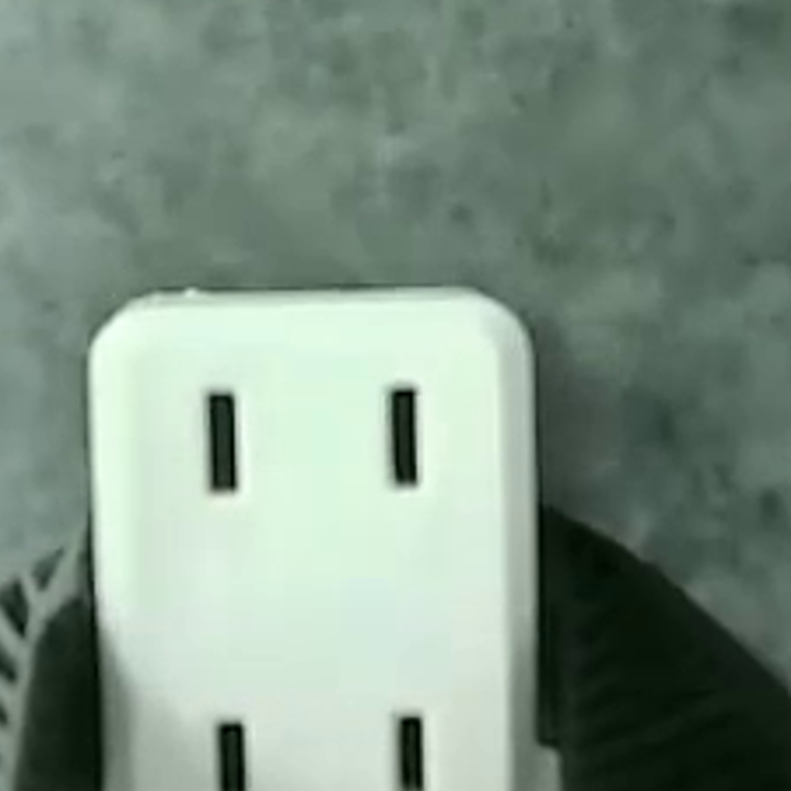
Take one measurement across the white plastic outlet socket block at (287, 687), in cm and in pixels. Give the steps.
Actual size ≈ 2.7 cm
Endpoints: (103, 687), (530, 687)
Size in the image = 530 − 103 = 427 px
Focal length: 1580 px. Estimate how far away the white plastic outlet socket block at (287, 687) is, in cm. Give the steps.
Distance from the camera = focal length × actual size ÷ size in the image = 1580 × 2.7 ÷ 427 = 10.0 cm
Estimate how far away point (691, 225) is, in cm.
11.3
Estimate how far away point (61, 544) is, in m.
0.117
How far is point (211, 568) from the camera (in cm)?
10.1
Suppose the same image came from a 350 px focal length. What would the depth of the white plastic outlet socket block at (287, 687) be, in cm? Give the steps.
Distance from the camera = focal length × actual size ÷ size in the image = 350 × 2.7 ÷ 427 = 2.2 cm
